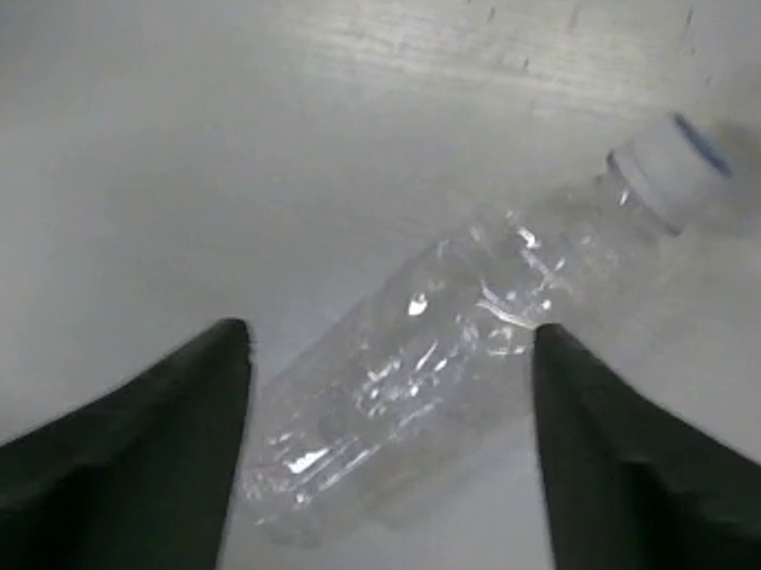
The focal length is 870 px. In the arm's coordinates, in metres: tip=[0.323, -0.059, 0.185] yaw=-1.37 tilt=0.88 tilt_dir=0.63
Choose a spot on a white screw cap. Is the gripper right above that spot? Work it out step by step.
White screw cap: at (669, 163)
Going straight down, the gripper lands at: (632, 243)
Error right in the image ~ 0.013 m
Error up in the image ~ 0.028 m
Image right, in the arm's axes = (cos(yaw), sin(yaw)) = (cos(-1.37), sin(-1.37)) = (0.199, -0.980)
Image up, in the arm's axes = (-sin(yaw), cos(yaw)) = (0.980, 0.199)
Move = error right * image right + error up * image up = 0.013 * (0.199, -0.980) + 0.028 * (0.980, 0.199) = (0.030, -0.007) m
Target = tip + move = (0.323, -0.059) + (0.030, -0.007) = (0.353, -0.066) m
Length of the move = sqrt(0.030**2 + (-0.007)**2) = 0.031 m
Lined up (within 0.02 m)? 0.031 >= 0.02, so no
